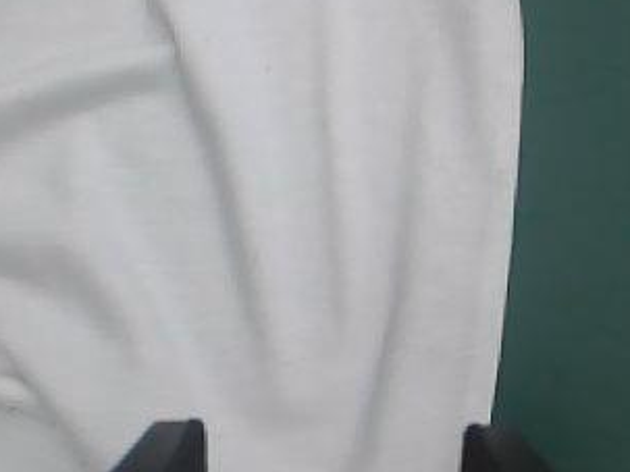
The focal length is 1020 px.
In this photo, does the spot at pixel <67, 211> lie less than 19cm from the point the shot was taken from?
Options: No | Yes
No
distance from the spot at pixel <88, 206> to the spot at pixel <127, 213>? Report lengths in centimetres.
1.5cm
What is the depth value of the spot at pixel <127, 213>?
Options: 37.1cm | 57.8cm
37.1cm
